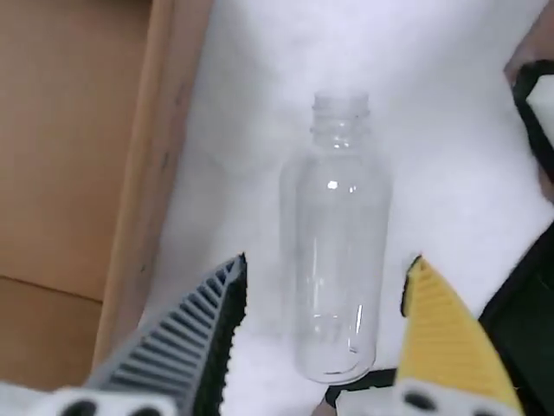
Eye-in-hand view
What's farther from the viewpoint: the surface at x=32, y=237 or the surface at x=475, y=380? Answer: surface at x=32, y=237
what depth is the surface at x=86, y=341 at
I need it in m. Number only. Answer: 0.165
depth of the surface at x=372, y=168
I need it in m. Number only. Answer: 0.169
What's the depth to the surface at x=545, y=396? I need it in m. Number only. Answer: 0.162
